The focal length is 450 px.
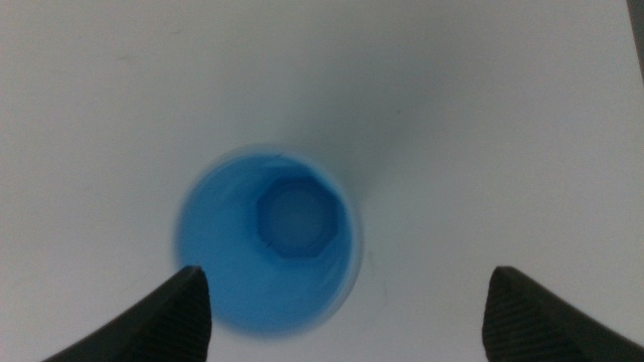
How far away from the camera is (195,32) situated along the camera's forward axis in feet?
0.801

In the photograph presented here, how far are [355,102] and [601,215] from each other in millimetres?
134

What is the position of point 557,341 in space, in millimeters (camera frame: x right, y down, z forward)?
(45, 29, 85)

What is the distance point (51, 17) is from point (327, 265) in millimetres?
206

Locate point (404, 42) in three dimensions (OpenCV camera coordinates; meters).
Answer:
(0.045, -0.072, 0.233)

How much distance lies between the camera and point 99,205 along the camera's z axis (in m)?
0.253

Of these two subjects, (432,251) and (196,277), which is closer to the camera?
(196,277)

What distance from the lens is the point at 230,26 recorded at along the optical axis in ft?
0.794

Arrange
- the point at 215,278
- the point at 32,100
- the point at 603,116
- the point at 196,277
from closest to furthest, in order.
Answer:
the point at 196,277 < the point at 215,278 < the point at 603,116 < the point at 32,100

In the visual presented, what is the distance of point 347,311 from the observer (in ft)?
0.786

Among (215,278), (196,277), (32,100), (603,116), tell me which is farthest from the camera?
(32,100)

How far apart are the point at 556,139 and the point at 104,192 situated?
23.9 centimetres

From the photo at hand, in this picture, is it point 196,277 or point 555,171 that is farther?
point 555,171

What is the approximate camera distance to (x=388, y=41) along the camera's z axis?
0.234m

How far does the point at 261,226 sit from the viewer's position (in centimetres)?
24.2

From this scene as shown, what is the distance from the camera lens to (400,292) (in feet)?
0.775

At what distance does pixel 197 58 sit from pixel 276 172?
7.5 cm

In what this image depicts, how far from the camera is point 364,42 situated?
235 millimetres

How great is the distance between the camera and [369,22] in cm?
23.5

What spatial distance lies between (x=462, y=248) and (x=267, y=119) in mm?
121

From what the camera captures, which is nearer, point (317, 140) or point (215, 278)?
point (215, 278)

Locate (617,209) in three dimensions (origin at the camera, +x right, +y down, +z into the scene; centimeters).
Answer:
(14.8, 1.3, 22.4)

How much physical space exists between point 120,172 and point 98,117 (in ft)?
0.108
